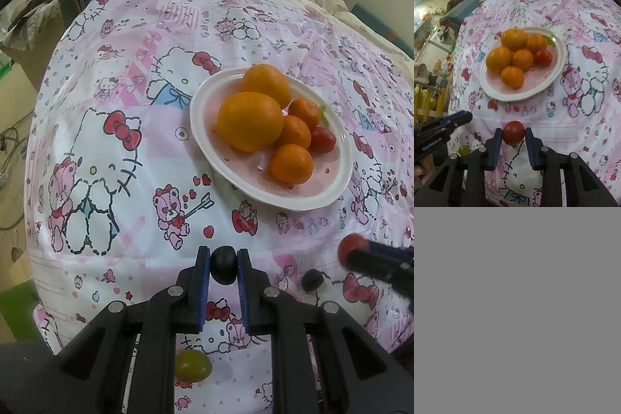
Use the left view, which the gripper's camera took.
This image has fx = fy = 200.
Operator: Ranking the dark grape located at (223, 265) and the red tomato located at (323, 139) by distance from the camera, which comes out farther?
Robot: the red tomato
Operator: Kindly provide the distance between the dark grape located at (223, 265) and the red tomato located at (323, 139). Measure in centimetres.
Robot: around 18.4 centimetres
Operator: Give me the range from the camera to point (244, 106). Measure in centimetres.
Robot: around 15.5 centimetres
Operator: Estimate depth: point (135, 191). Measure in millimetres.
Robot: around 152 millimetres
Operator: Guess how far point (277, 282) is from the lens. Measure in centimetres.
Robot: around 16.4 centimetres
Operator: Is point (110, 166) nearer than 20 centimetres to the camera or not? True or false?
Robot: true
